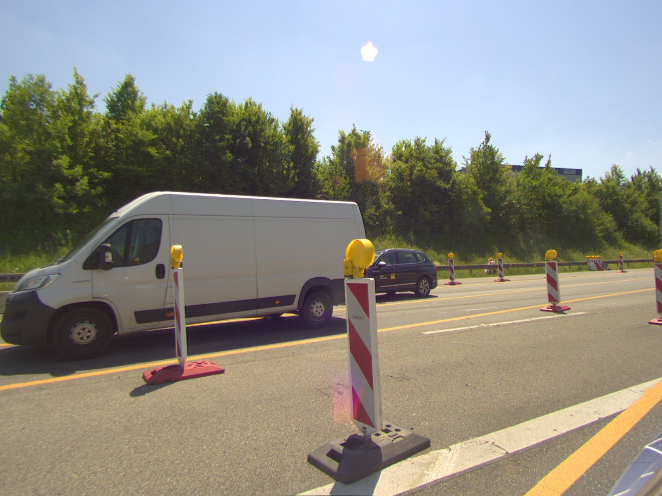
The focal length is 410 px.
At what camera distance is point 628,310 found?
1041 cm

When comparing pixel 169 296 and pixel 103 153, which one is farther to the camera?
pixel 103 153

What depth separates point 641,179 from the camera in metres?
62.9

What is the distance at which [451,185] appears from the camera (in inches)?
1425

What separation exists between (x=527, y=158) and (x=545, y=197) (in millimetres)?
4628

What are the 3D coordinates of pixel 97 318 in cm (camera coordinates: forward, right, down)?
(582, -332, 96)

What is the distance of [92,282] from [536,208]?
43.9 meters

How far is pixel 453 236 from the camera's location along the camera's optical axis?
36.5 meters

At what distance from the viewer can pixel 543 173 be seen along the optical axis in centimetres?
4189

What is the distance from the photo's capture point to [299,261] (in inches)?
311

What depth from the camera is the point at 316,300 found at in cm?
818

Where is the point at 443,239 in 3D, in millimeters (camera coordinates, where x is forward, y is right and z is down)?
(34878, 9502, -655)

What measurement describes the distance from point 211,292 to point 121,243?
1.55 meters

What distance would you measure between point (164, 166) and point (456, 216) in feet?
79.8

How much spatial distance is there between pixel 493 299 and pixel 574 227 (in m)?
37.3

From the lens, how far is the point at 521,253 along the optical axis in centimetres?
3698

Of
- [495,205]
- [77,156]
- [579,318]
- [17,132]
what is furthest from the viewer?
[495,205]

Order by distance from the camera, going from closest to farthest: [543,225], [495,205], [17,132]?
1. [17,132]
2. [495,205]
3. [543,225]

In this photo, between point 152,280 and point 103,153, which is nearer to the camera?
point 152,280

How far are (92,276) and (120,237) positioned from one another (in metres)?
0.68

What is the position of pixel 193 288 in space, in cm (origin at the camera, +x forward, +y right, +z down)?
(666, -223, 63)

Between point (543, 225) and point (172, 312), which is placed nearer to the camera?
point (172, 312)

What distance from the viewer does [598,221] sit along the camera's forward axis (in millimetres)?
48519
